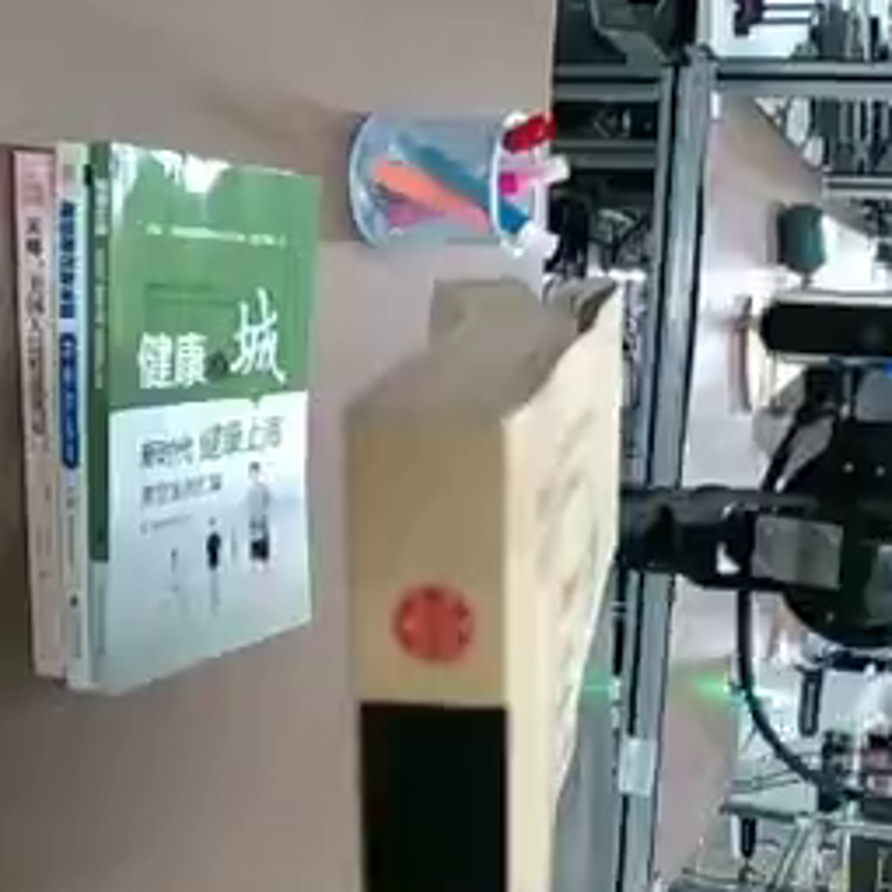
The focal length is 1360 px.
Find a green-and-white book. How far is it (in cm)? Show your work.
Pixel: (201, 246)
Edge pixels: (197, 663), (203, 160)
Apparent size = sqrt((203 - 197)**2 + (663 - 160)**2) = 503 px
Physical size ~ 23.6 cm
Distance from the camera = focal length * physical size / apparent size = 1360 * 23.6 / 503 = 63.8 cm
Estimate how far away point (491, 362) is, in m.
0.11
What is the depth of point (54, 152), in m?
0.56
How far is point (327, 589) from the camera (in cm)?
87.5
